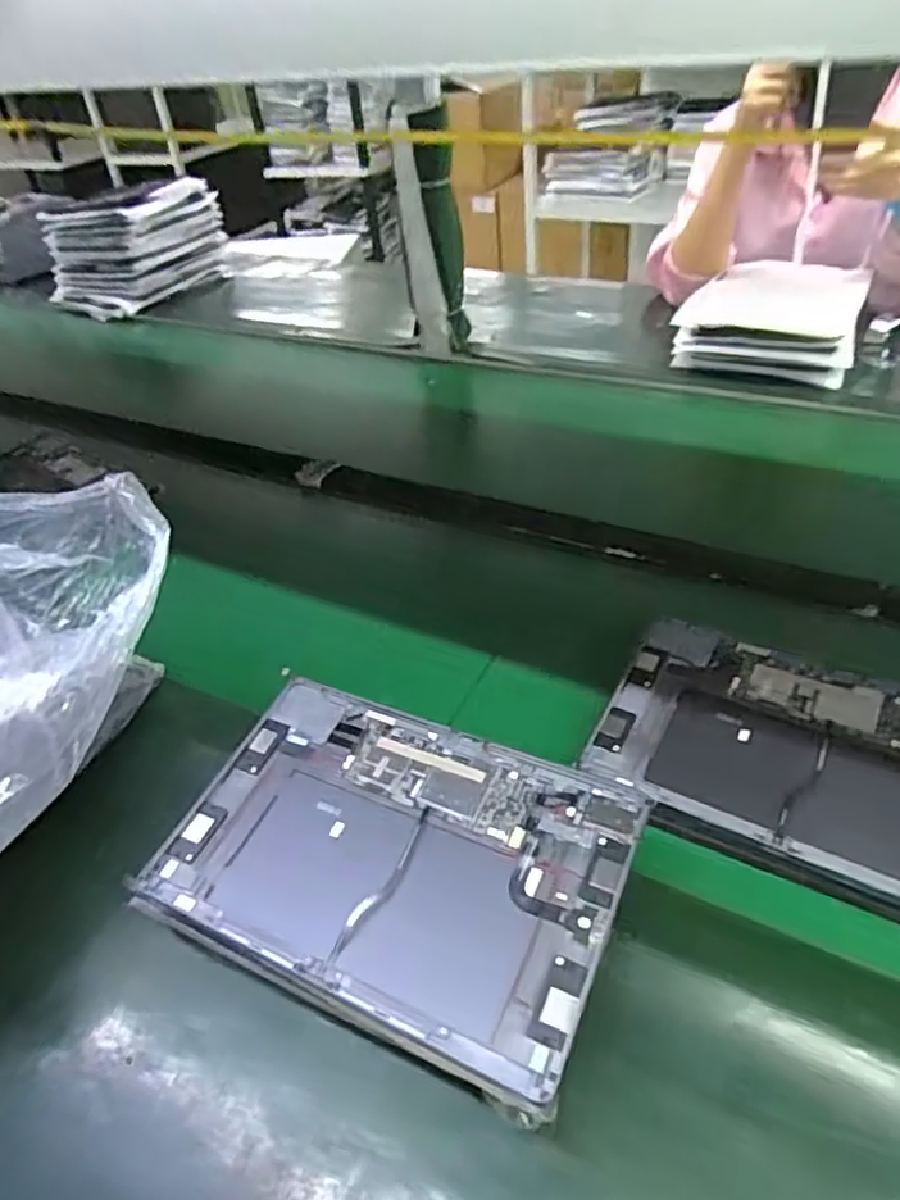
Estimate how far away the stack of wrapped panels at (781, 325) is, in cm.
99.5
